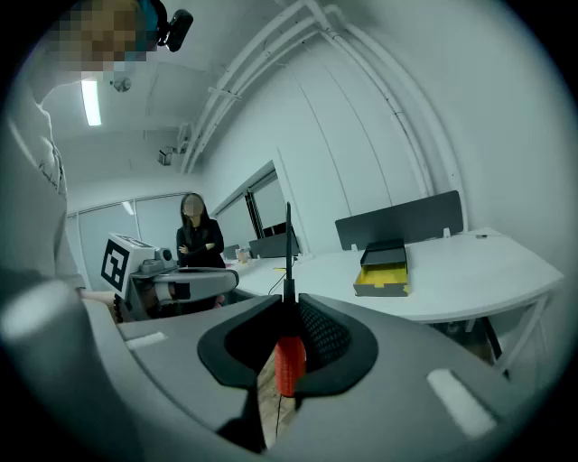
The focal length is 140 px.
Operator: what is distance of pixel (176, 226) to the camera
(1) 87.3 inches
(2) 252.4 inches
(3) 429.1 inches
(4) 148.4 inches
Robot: 1
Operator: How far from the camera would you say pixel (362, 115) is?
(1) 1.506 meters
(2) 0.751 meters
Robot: 2
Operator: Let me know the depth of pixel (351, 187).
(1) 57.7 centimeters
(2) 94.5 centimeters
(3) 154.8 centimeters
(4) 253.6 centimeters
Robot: 2
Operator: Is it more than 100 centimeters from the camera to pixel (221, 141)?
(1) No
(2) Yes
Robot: 2
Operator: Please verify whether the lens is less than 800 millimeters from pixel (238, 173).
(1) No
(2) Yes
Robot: 1
